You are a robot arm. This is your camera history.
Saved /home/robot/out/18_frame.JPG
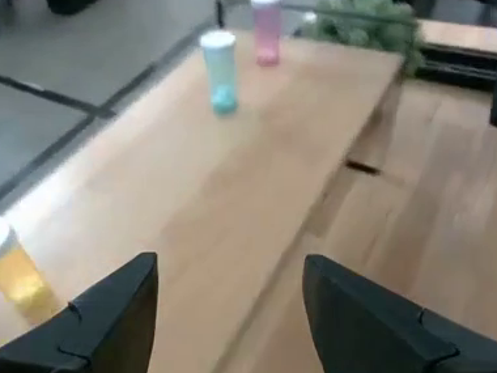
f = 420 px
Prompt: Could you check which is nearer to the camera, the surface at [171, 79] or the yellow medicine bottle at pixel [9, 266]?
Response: The yellow medicine bottle at pixel [9, 266].

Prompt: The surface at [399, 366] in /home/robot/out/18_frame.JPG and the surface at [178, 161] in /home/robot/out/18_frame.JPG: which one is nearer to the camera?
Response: The surface at [399, 366] in /home/robot/out/18_frame.JPG.

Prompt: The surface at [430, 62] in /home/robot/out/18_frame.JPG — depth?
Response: 25.5 inches.

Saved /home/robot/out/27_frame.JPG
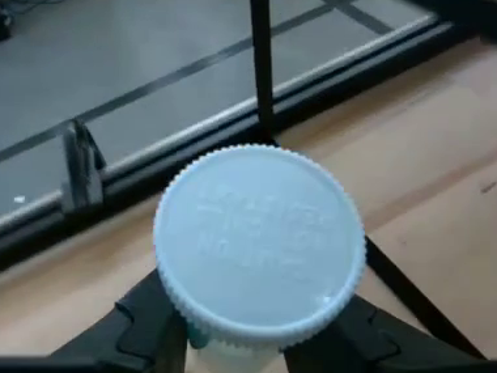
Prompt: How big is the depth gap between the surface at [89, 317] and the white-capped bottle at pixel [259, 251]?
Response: 6.3 inches.

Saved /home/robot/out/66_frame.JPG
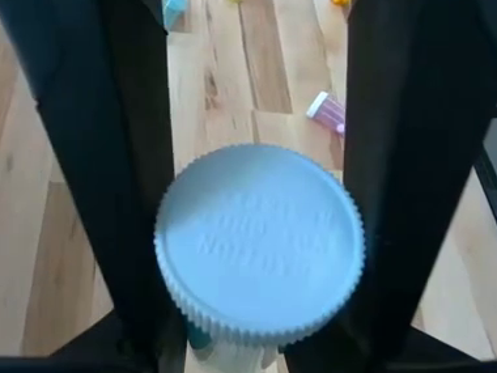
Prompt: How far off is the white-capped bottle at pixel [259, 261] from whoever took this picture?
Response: 2.4 inches.

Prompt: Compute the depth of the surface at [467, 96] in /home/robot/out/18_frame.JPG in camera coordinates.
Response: 24.0 inches.

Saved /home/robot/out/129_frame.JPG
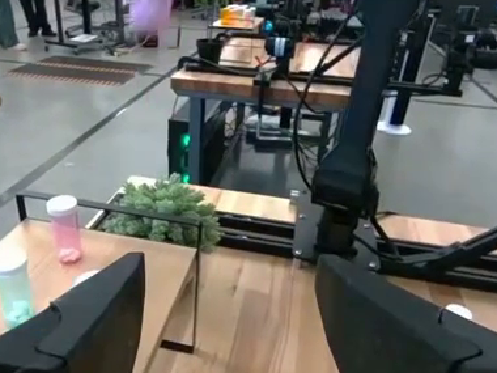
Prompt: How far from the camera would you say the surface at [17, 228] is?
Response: 16.6 inches.

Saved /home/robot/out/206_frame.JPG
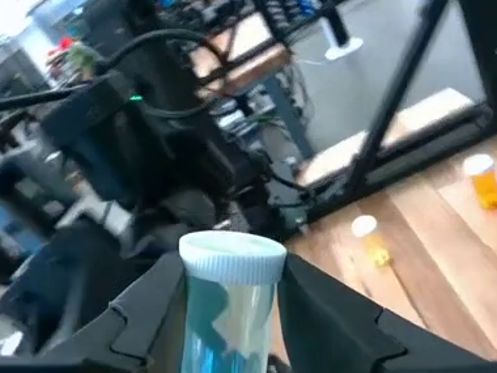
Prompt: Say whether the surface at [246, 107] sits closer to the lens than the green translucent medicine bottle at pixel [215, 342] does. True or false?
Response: False.

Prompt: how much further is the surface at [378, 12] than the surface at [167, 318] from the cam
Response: 141.3 inches.

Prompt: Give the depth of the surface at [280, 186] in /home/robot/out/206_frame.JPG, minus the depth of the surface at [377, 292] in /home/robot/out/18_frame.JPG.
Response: 23.2 inches.

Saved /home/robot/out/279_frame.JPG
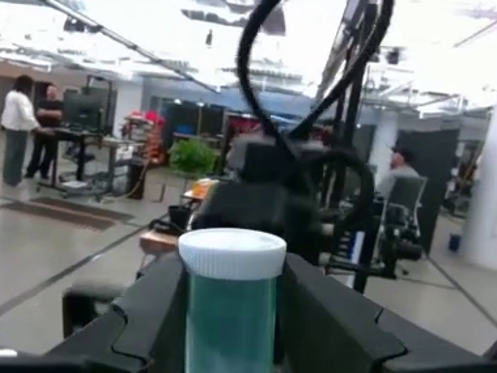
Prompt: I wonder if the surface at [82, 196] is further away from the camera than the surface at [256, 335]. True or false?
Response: True.

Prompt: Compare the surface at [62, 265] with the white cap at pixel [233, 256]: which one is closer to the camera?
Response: The white cap at pixel [233, 256].

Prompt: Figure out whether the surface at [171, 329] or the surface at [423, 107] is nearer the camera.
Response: The surface at [171, 329].

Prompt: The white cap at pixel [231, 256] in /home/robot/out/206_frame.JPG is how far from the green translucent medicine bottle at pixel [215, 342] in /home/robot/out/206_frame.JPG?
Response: 0.8 inches.

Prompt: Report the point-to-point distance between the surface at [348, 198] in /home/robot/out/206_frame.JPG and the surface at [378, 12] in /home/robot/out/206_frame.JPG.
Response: 136.8 inches.

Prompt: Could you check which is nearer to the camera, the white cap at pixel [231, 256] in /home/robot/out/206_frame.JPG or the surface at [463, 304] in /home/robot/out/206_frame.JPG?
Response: The white cap at pixel [231, 256] in /home/robot/out/206_frame.JPG.

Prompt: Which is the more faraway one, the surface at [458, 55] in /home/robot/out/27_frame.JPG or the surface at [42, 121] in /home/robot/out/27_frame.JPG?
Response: The surface at [42, 121] in /home/robot/out/27_frame.JPG.

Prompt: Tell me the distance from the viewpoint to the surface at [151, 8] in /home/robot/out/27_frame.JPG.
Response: 85.5 inches.

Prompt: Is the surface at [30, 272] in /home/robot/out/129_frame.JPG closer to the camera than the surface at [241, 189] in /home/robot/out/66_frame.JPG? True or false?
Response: False.

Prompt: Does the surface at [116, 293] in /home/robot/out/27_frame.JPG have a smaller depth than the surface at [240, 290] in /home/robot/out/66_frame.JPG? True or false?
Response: False.

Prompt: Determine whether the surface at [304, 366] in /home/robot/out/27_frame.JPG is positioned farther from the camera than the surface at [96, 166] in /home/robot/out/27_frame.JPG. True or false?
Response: False.

